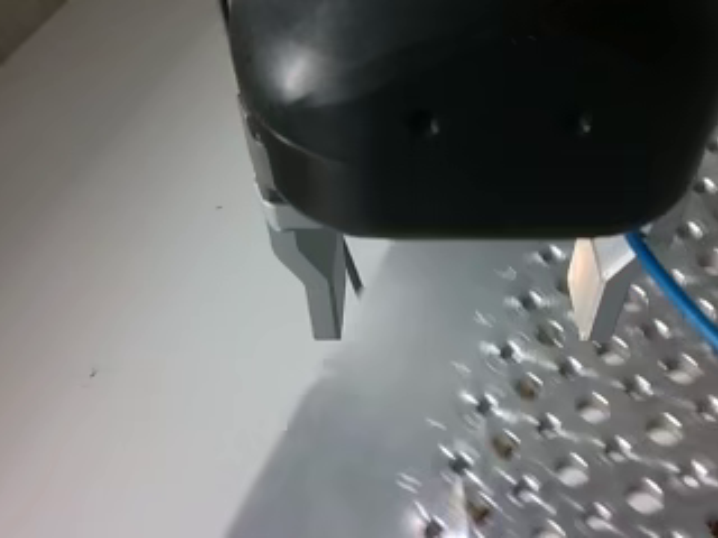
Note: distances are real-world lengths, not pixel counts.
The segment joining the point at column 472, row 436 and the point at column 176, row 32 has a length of 201.1 centimetres.
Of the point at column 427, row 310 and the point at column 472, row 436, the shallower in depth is the point at column 472, row 436.
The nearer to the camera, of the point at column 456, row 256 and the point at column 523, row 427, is the point at column 523, row 427.
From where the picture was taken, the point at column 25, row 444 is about 123.6 centimetres away.
